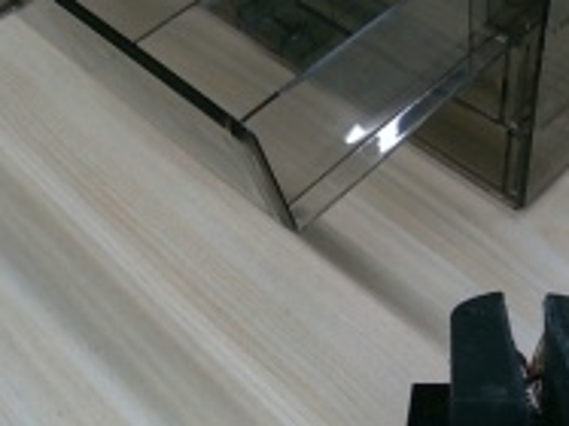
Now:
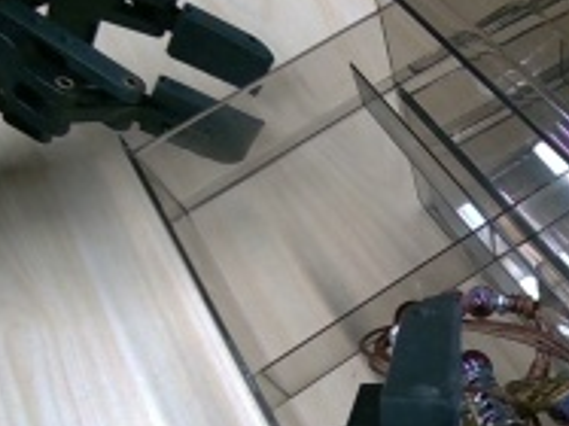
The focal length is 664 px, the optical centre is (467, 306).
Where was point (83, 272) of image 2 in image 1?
out of view
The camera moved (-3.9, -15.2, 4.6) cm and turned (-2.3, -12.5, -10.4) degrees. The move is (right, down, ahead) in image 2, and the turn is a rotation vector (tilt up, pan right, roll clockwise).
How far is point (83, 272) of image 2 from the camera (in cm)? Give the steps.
In image 1: out of view, so can't triangulate
Depth ≈ 27.5 cm
